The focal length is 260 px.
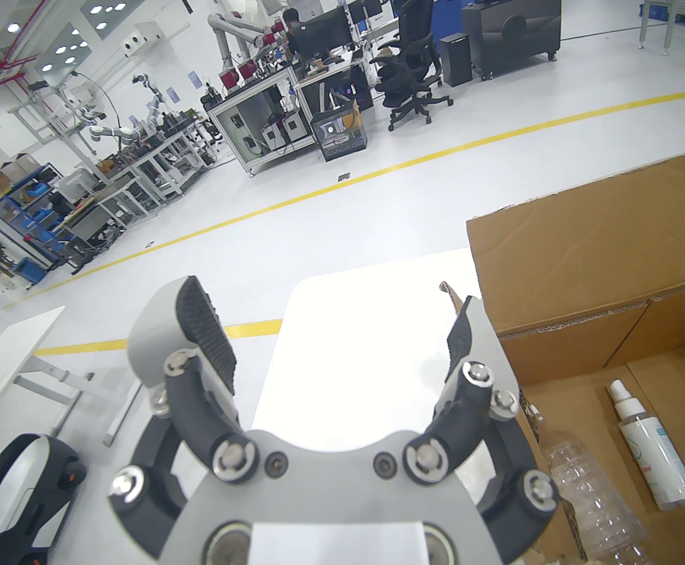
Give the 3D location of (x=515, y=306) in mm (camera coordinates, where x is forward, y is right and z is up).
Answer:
(249, 181, -22)

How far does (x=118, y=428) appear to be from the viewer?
1.385 m

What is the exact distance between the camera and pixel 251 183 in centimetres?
317.6

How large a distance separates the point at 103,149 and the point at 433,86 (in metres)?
5.629

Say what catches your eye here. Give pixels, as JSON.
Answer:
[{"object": "clear crumpled plastic bottle", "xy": [589, 497]}]

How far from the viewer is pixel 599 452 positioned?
269mm

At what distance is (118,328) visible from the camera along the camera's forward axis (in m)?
2.143

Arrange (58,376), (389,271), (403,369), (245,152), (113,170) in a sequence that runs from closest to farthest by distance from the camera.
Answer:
(403,369) → (389,271) → (58,376) → (245,152) → (113,170)

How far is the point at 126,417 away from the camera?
1.433 m

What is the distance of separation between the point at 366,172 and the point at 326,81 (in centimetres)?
117.5

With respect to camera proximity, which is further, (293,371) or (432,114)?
(432,114)

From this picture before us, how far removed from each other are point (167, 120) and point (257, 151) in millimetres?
2773

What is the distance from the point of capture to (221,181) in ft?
12.451

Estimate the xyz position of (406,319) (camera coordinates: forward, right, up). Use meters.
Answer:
(0.492, 0.141, -0.066)

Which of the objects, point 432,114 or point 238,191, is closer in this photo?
point 432,114

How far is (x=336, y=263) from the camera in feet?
5.306

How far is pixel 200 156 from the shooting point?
15.335ft

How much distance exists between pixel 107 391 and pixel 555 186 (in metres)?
2.794
